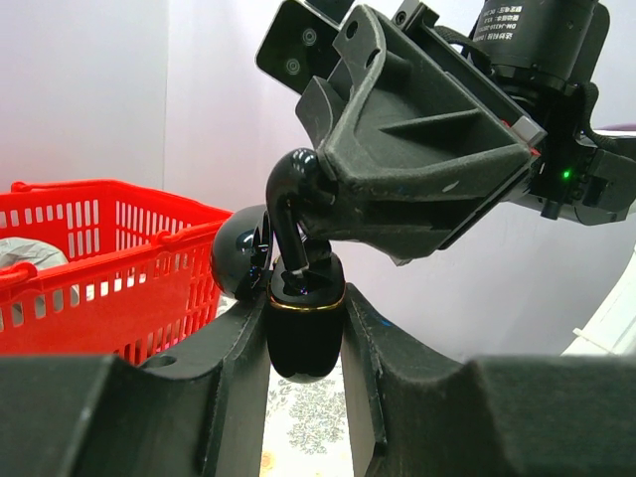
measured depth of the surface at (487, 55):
0.207 m
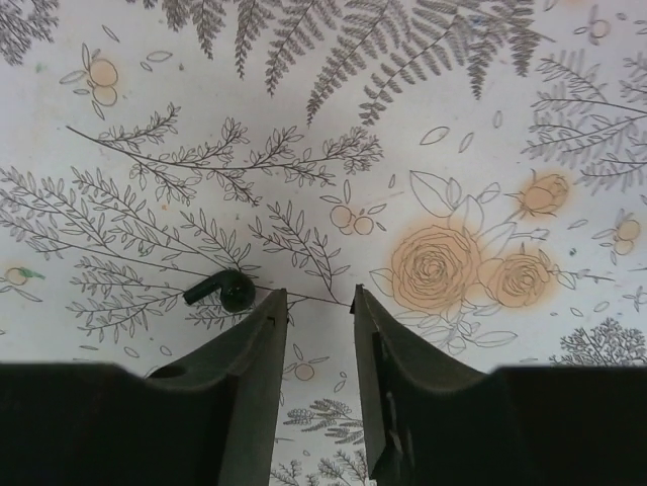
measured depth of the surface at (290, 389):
0.191 m
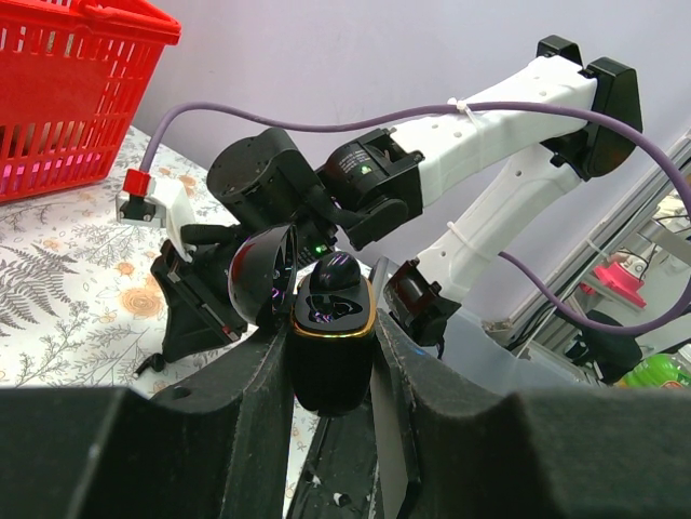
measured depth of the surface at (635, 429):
0.033 m
